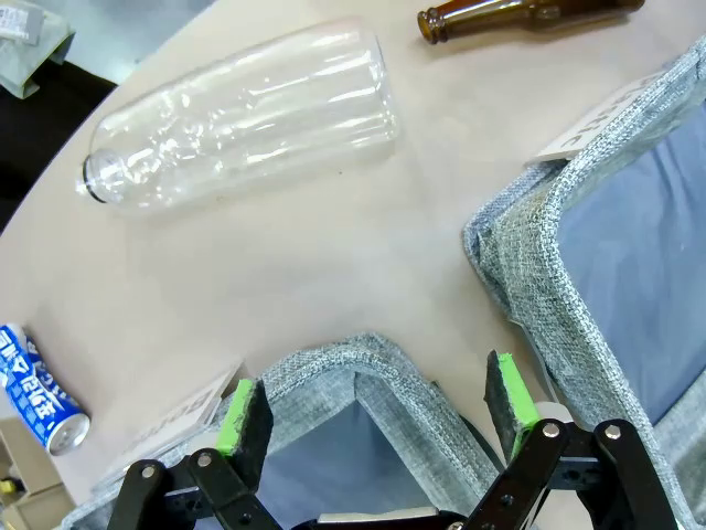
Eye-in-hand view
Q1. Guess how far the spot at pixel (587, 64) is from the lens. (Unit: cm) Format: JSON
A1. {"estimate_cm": 24.0}

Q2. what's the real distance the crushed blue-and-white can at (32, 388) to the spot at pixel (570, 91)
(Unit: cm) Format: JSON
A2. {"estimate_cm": 48.7}

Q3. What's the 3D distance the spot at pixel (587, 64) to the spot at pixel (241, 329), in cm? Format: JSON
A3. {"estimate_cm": 32.3}

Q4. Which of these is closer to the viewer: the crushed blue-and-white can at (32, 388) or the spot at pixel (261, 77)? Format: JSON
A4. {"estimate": "spot at pixel (261, 77)"}

